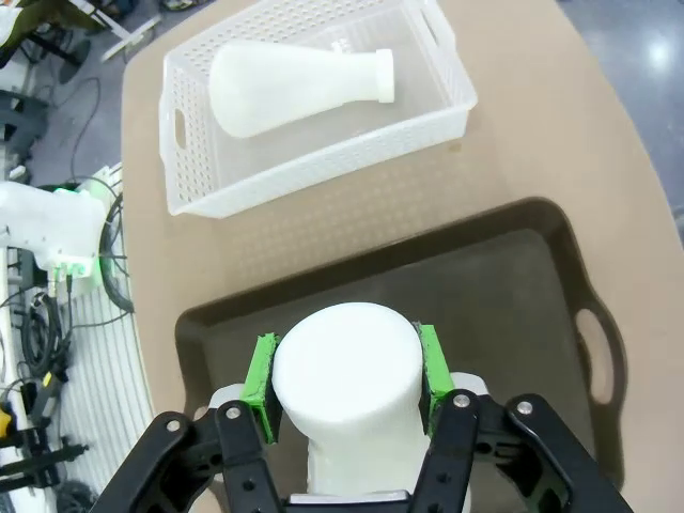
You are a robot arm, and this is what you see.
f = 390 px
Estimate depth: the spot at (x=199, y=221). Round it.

42 cm

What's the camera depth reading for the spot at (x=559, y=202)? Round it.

31 cm

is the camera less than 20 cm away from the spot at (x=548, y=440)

yes

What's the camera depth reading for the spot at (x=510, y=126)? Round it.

33 cm

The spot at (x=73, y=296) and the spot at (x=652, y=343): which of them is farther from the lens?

the spot at (x=73, y=296)

